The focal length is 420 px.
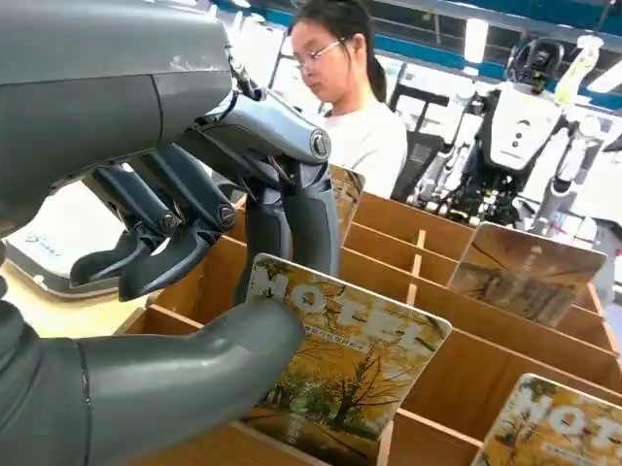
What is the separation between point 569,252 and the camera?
18.1 centimetres

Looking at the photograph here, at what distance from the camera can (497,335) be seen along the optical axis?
7.83 inches

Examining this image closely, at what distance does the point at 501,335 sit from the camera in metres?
0.198

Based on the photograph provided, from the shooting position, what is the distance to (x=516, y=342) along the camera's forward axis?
0.197 m

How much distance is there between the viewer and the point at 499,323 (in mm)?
198

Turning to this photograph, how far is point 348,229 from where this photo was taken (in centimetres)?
23.2

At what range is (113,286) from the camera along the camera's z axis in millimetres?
283

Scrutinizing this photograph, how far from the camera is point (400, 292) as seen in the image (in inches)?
8.07

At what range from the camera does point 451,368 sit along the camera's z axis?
0.188 metres
